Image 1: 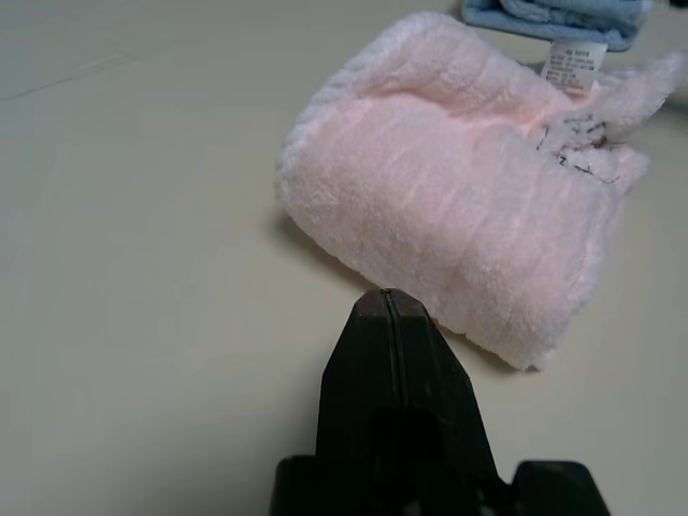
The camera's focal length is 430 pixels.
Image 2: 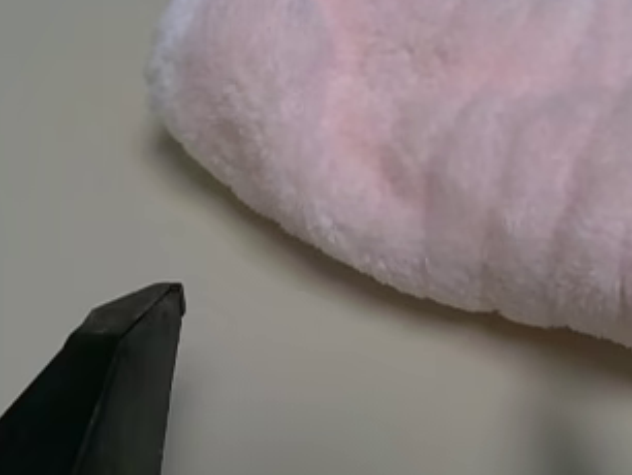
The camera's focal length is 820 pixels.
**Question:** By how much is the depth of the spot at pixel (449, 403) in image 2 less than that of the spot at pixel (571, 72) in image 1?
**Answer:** 64 mm.

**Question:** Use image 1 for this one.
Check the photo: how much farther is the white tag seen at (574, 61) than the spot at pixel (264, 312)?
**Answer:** 33 mm.

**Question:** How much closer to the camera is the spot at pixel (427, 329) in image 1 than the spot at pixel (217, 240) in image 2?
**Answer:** 93 mm.

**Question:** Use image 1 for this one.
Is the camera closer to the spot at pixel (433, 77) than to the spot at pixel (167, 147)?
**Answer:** Yes.

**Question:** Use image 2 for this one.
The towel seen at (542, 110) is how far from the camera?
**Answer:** 156 mm.

